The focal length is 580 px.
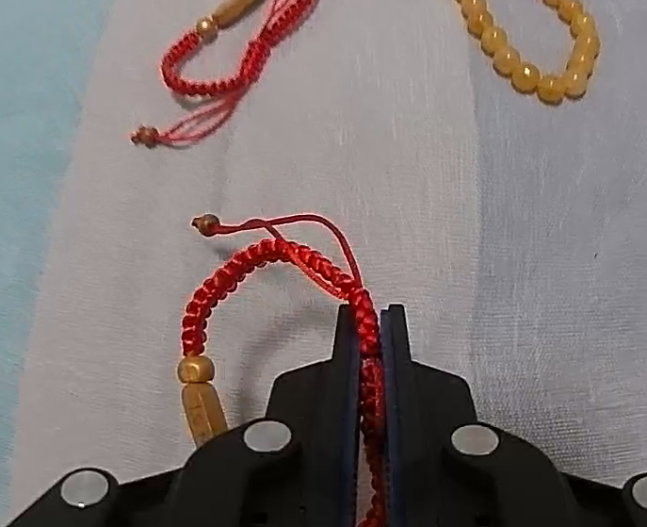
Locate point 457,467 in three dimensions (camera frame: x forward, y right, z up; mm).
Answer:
(77, 18, -29)

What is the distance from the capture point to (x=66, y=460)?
0.17 meters

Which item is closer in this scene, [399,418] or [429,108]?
[399,418]

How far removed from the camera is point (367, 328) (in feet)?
0.38

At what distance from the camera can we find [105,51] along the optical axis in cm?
21.8

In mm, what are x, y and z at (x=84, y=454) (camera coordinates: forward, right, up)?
(166, -75, -62)

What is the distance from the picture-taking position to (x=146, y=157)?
0.647 ft

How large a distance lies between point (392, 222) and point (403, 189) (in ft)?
0.04

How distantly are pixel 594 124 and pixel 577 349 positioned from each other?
0.08 meters

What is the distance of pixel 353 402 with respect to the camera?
0.309 feet

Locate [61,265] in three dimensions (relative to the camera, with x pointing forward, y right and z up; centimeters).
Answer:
(18.8, -9.1, -0.3)

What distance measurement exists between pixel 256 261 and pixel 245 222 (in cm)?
5.5

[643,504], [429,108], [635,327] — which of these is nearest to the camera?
[643,504]

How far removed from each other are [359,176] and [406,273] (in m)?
0.04

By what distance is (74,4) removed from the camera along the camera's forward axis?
0.765ft

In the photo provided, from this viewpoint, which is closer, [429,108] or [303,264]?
[303,264]

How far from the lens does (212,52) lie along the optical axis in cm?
20.8

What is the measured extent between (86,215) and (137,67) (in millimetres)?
64

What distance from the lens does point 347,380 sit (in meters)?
0.10

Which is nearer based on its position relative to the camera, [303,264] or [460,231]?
[303,264]

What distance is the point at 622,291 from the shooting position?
0.16m

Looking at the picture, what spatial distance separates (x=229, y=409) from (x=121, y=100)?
12.2 centimetres

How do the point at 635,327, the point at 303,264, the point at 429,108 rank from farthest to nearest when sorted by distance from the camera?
the point at 429,108
the point at 635,327
the point at 303,264
